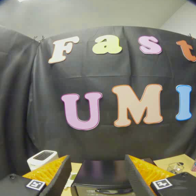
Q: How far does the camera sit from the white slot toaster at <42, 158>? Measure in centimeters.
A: 48.6 centimeters
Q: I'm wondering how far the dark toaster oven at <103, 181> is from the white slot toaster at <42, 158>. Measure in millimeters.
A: 397 millimeters
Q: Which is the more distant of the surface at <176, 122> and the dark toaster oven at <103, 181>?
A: the surface at <176, 122>
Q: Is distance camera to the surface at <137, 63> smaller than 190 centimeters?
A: yes
